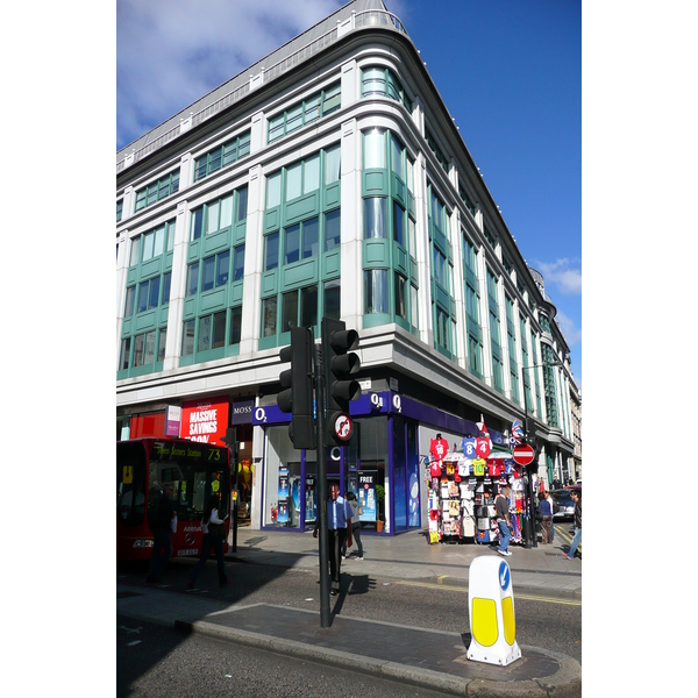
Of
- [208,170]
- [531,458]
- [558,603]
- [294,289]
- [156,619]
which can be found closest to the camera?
[156,619]

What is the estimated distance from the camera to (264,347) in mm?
25078

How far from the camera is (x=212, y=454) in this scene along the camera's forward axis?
52.1 ft

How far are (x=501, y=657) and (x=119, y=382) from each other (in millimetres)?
30147

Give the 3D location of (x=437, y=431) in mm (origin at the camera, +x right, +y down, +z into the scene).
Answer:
(4304, 3967, 26641)

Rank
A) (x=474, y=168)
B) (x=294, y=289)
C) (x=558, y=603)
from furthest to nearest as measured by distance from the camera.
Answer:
1. (x=474, y=168)
2. (x=294, y=289)
3. (x=558, y=603)

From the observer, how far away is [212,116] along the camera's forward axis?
2981 cm

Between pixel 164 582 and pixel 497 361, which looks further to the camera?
pixel 497 361

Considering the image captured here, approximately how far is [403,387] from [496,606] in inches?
718

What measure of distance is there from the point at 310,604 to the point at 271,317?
702 inches

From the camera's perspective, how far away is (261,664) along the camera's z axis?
18.0 ft

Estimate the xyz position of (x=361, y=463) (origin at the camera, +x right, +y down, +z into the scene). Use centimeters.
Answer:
(50, 471, 2264)

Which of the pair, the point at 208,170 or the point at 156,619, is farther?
the point at 208,170

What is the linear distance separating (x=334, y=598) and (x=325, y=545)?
297cm

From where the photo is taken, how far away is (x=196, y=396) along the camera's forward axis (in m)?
27.8

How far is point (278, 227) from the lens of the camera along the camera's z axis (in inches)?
1033

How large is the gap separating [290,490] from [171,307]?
12.3m

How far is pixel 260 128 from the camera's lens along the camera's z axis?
1110 inches

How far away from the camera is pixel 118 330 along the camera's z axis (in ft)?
106

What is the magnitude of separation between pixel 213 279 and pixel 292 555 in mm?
16637

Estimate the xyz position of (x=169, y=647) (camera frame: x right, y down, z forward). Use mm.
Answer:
(-2036, 3379, 6238)

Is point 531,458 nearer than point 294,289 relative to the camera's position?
Yes

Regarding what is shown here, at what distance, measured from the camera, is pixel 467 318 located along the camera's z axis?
3216cm
